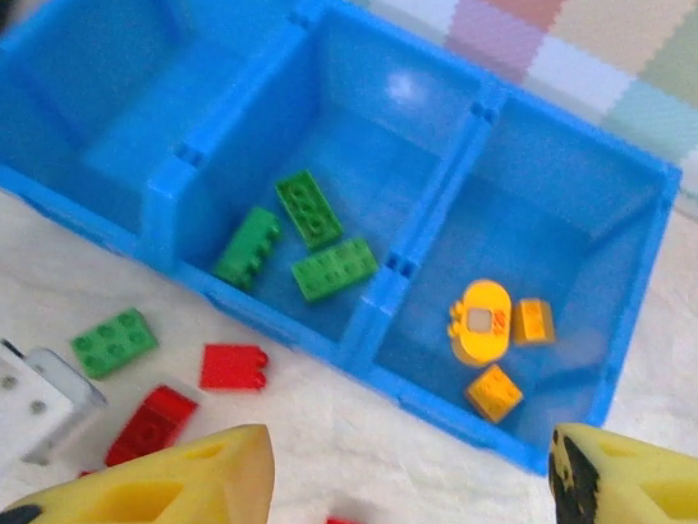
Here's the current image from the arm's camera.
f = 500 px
Q: Answer right or left: where is the green brick at (302, 198) relative to the bright green studded lego at (106, 348) in the photo?
A: right
Q: The green brick at (302, 198) remains still. In the picture, must the bright green studded lego at (106, 348) travel down or up to get to it?
A: up
